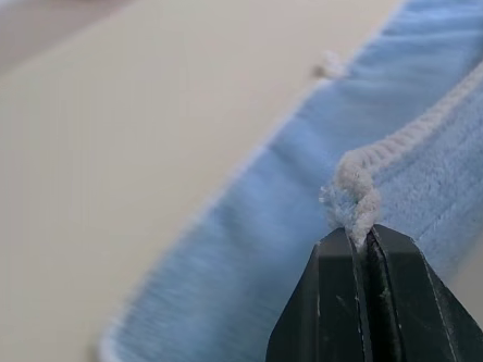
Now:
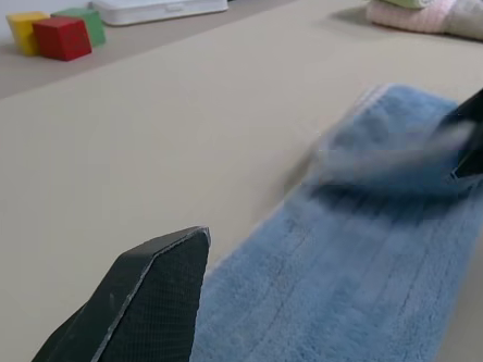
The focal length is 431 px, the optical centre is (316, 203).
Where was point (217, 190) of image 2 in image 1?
[278, 77]
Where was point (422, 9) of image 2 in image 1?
out of view
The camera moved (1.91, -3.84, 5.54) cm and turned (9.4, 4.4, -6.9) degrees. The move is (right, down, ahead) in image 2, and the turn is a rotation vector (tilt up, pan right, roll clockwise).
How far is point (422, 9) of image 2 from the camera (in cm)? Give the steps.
Same point in image 1: out of view, so can't triangulate
Depth by eye ≈ 62.3 cm
